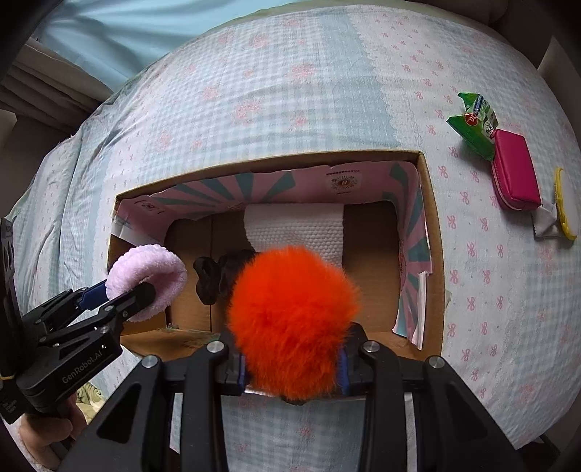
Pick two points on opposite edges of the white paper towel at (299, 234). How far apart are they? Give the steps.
True span ≈ 9.4 cm
Edges: (246, 234), (343, 235)
Span in pixels = √((343 − 246)² + (235 − 234)²) = 97 px
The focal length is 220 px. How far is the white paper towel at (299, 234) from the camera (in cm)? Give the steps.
Depth = focal length × true span / span in pixels = 220 × 9.4 / 97 = 21.3 cm
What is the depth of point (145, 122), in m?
0.350
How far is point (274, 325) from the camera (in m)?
0.077
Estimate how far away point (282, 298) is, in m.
0.081
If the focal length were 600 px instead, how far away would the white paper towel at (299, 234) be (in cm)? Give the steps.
Depth = focal length × true span / span in pixels = 600 × 9.4 / 97 = 58.1 cm
